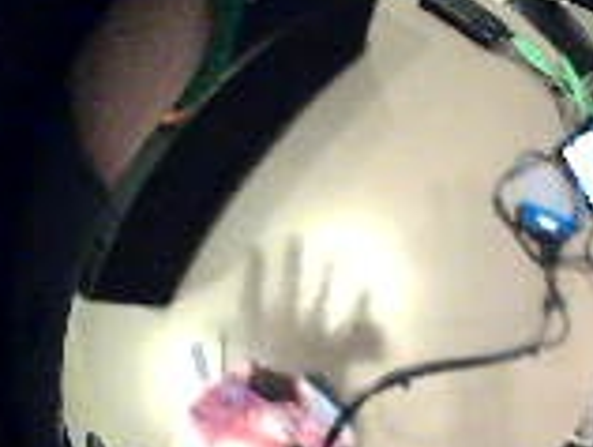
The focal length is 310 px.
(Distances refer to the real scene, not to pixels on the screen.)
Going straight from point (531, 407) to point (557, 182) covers 0.317 m.
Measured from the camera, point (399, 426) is 0.270 m away.
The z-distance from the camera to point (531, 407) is 0.247 m.
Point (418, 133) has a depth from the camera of 0.342 m.
